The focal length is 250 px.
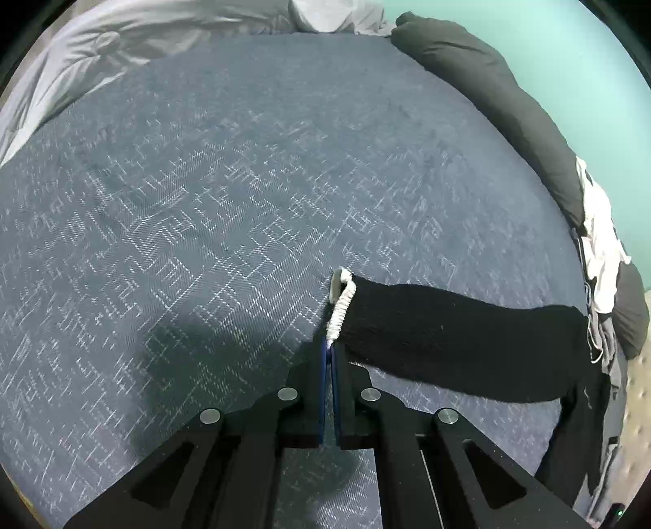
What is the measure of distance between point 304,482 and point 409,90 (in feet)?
2.09

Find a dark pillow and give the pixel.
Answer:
[488,89]

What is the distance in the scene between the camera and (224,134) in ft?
0.64

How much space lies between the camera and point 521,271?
27.9 cm

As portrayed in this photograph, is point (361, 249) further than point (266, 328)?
Yes

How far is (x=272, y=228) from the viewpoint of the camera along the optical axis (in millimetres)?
173

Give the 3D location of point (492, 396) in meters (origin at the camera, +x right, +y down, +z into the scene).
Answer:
(0.155, 0.111, 0.177)

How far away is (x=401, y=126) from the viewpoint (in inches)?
12.34

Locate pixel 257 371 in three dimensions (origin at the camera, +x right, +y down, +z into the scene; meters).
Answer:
(-0.039, 0.053, 0.132)

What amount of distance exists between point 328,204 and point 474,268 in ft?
0.56

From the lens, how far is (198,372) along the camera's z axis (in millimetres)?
120

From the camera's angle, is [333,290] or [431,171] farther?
[431,171]

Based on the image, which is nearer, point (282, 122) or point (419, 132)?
point (282, 122)

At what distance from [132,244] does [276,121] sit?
0.19m

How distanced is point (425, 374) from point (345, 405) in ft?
0.37

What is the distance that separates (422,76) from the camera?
19.93 inches

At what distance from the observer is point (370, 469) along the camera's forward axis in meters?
0.13

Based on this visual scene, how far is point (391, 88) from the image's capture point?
1.243 ft
